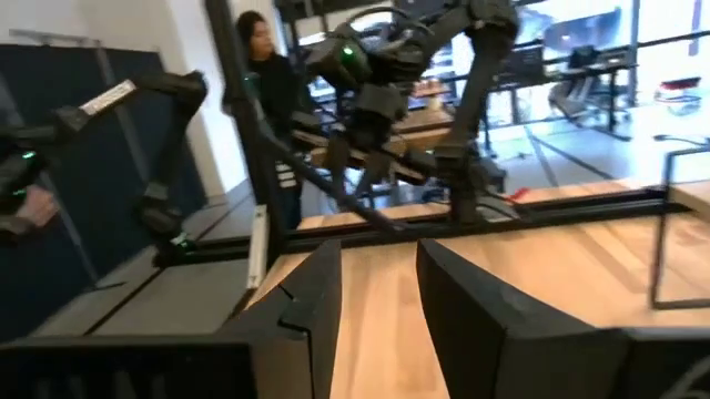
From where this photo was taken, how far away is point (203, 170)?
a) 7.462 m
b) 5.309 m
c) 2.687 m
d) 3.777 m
d) 3.777 m
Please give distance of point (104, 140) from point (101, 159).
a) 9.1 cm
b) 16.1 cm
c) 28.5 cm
b) 16.1 cm
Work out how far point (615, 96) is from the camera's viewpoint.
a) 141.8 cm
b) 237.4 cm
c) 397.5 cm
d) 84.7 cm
c) 397.5 cm
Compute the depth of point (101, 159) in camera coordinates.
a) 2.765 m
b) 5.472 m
a) 2.765 m
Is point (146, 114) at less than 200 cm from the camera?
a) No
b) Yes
a) No
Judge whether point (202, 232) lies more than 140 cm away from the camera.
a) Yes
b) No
a) Yes
